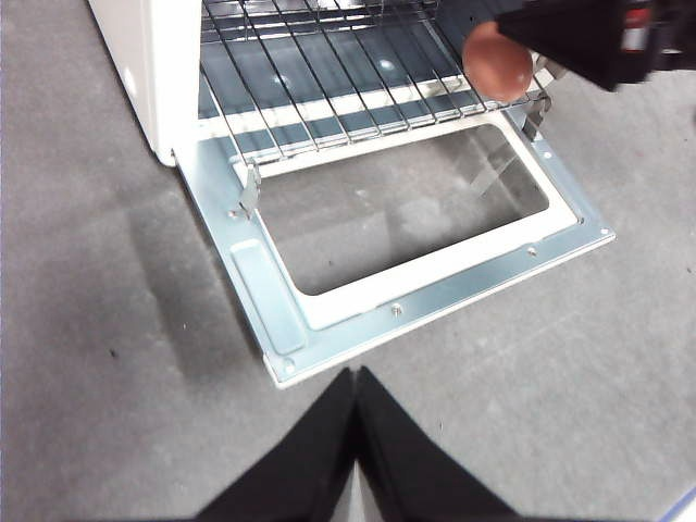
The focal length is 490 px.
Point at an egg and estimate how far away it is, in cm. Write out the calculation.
Location: (498, 60)
Opposite edges: (466, 40), (526, 89)
Size in pixels = √((526 − 466)² + (89 − 40)²) = 77 px
Physical size ≈ 5.2 cm
Distance from the camera = focal length × physical size ÷ size in pixels = 490 × 5.2 ÷ 77 = 33.1 cm
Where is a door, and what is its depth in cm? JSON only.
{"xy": [435, 295], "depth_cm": 33.0}
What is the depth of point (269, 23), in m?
0.418
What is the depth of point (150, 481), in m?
0.261
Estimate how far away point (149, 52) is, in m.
0.248
